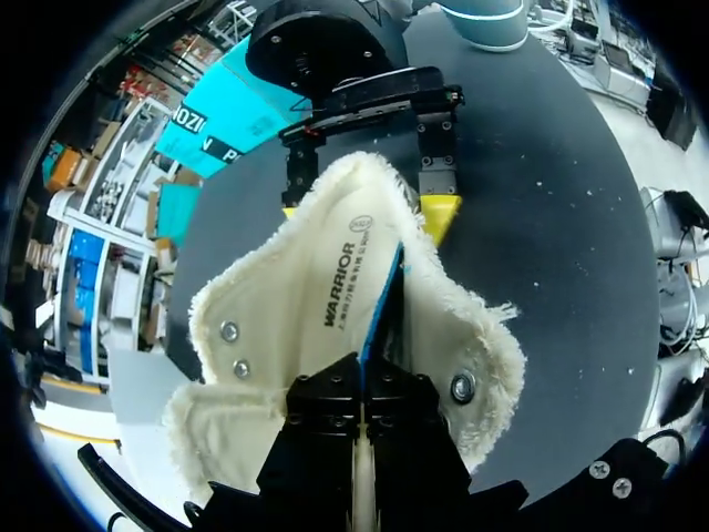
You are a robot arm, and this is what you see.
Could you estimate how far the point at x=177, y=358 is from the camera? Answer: 27.8cm.
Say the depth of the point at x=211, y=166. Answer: 35.3cm.
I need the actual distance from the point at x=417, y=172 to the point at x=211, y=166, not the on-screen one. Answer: 40.6cm.
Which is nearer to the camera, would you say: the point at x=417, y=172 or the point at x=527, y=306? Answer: The point at x=527, y=306.
